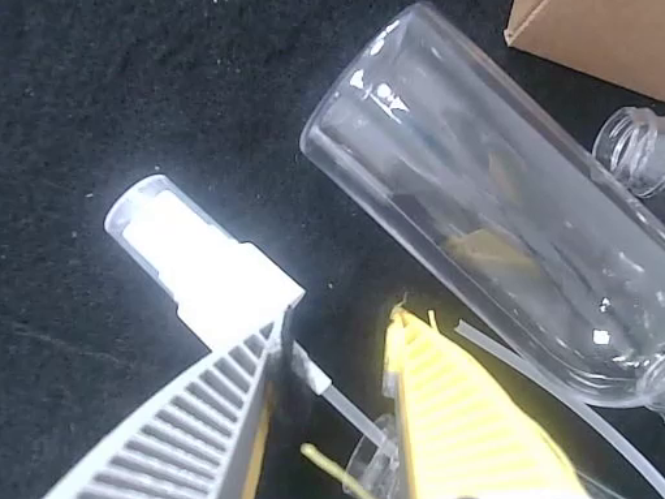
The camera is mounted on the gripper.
Give me the depth of pixel (65,76).
A) 14.9 cm
B) 25.2 cm
A) 14.9 cm
How much is the distance from pixel (65,76) to pixel (659,201)?
A) 10.4 cm
B) 20.9 cm
C) 14.7 cm
D) 29.7 cm
C) 14.7 cm
Camera-to-pixel (659,201) range?
A) 21.6 cm
B) 5.7 cm
C) 13.8 cm
D) 8.9 cm
C) 13.8 cm
I'd like to know the distance between pixel (303,470) and pixel (465,371).
A) 5.2 cm
B) 2.6 cm
C) 3.7 cm
A) 5.2 cm
Let me know the depth of pixel (82,184).
A) 14.5 cm
B) 26.8 cm
A) 14.5 cm
Out of pixel (454,309) and pixel (424,188), which is closer in?
A) pixel (454,309)
B) pixel (424,188)
B) pixel (424,188)
distance camera pixel (303,470)
A) 6.3 cm
B) 13.8 cm
B) 13.8 cm
What's the depth of pixel (465,371) in this frame?
A) 10.7 cm
B) 4.9 cm
A) 10.7 cm
